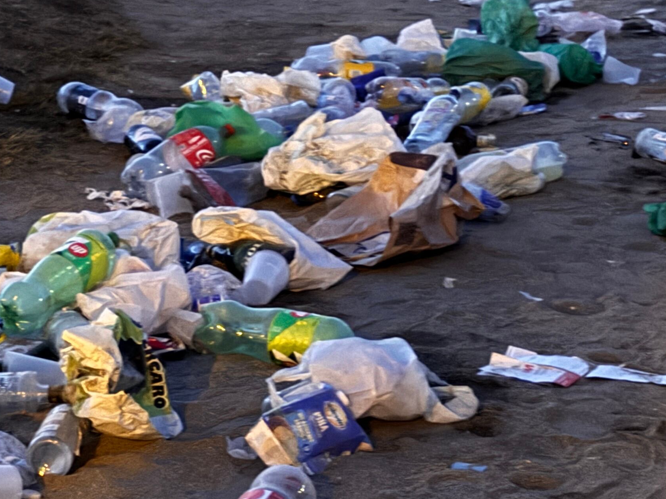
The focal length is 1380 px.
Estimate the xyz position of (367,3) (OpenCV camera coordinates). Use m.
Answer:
(0.18, -1.34, 7.60)

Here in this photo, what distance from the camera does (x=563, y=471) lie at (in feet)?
9.67

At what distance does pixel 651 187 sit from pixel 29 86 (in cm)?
274

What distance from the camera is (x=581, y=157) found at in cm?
509

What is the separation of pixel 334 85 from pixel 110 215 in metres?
1.84

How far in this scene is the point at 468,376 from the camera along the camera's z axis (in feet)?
11.3

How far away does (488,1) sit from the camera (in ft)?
21.2

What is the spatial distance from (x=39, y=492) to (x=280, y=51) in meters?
4.01

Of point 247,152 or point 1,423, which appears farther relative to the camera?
point 247,152

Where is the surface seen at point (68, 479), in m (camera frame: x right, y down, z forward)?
(-0.57, 0.50, 2.95)

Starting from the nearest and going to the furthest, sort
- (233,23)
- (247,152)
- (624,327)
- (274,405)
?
(274,405), (624,327), (247,152), (233,23)

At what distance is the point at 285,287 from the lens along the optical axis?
3948 mm

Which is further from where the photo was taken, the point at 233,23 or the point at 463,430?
the point at 233,23

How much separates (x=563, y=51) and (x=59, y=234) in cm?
285

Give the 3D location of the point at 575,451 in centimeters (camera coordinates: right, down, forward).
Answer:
(52, 44, 303)

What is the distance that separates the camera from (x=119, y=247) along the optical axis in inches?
148

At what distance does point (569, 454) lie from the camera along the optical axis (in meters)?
3.02

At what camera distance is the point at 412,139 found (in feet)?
16.4

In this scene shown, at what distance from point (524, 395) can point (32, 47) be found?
379cm

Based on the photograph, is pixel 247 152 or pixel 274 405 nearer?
pixel 274 405

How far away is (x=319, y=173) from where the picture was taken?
4.67 meters

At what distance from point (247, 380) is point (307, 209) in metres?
1.36

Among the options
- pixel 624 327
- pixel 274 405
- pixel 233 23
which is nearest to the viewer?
pixel 274 405
